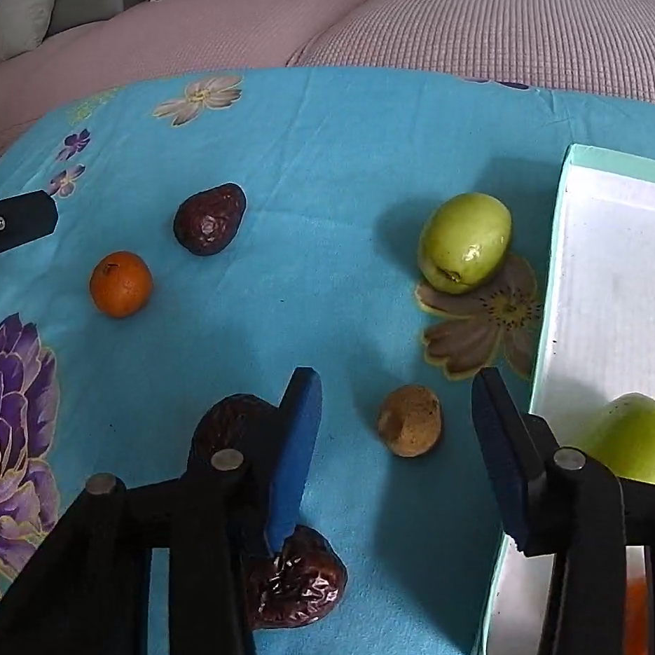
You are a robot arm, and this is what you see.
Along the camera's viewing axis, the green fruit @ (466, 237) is 7 inches out.
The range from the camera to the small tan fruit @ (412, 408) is 5 inches.
